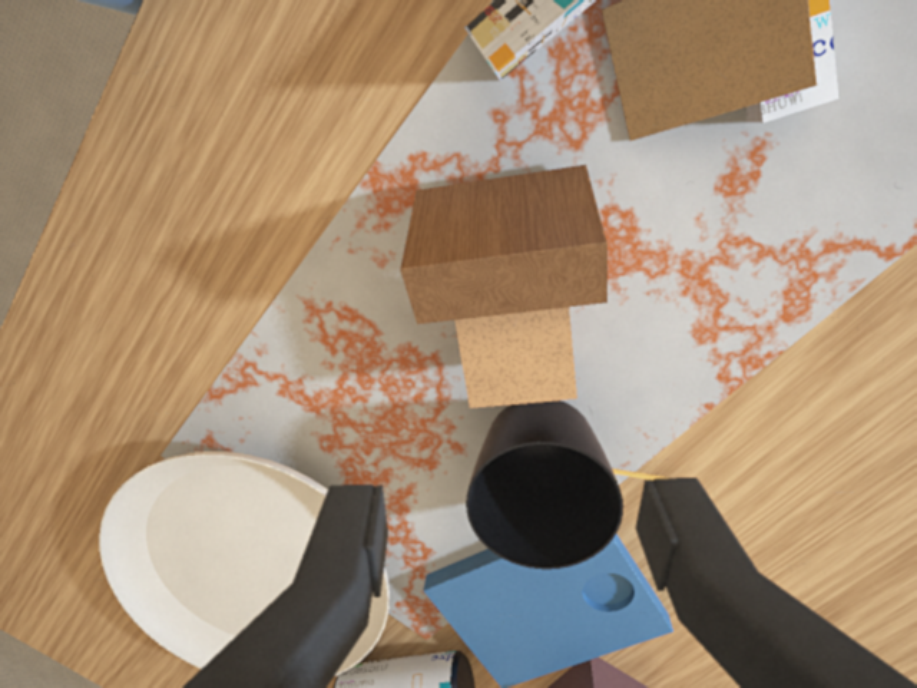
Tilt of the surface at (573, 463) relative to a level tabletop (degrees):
0°
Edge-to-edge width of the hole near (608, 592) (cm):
4 cm
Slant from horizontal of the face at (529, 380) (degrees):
0°
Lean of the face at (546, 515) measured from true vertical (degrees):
8°
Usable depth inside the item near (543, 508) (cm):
8 cm
